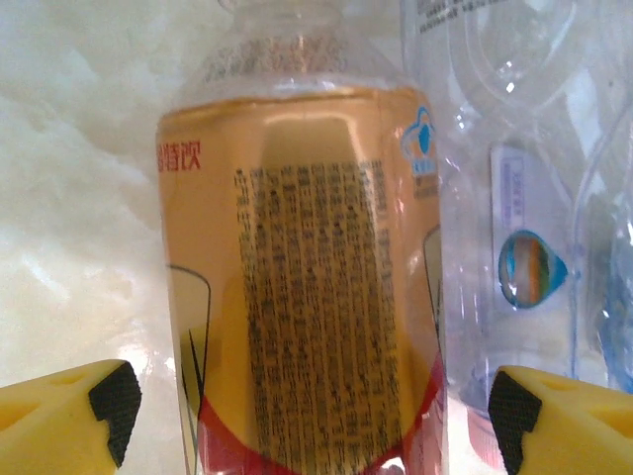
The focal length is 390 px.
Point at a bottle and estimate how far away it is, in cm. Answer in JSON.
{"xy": [295, 148], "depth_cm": 6.7}
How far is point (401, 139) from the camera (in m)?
0.072
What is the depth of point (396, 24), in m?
0.126
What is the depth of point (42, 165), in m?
0.123
